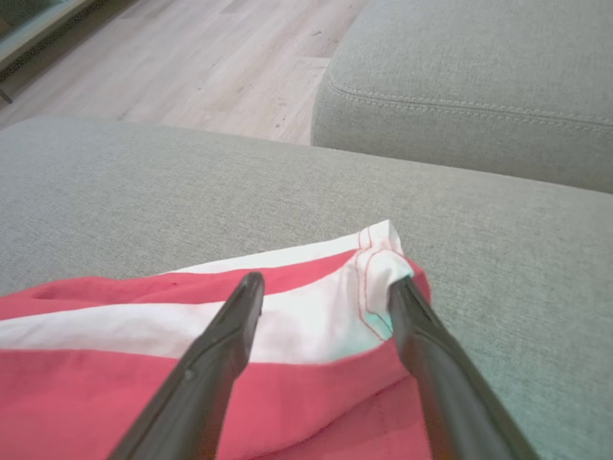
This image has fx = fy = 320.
Say the depth of the point at (39, 36).
[A] 342.3 cm [B] 157.4 cm
=> B
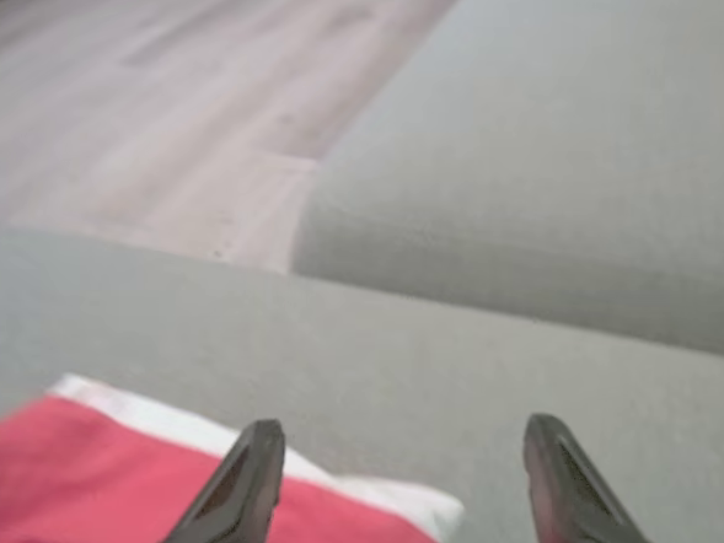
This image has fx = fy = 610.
Say the depth of the point at (425, 407).
[A] 28.2 cm [B] 15.4 cm
=> A
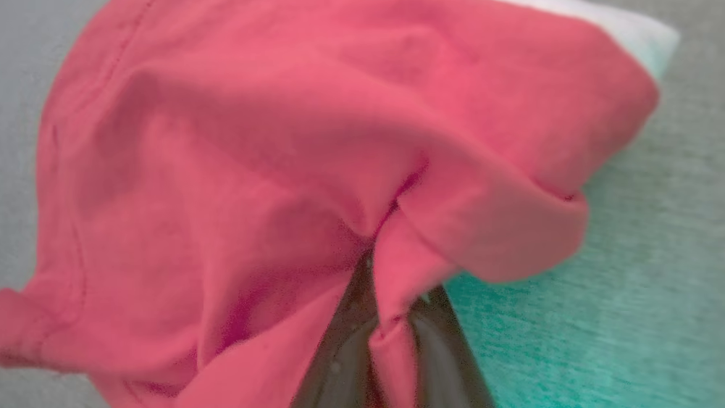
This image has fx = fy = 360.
Say the depth of the point at (38, 67).
[A] 17.2 cm [B] 25.1 cm [C] 11.8 cm
=> B
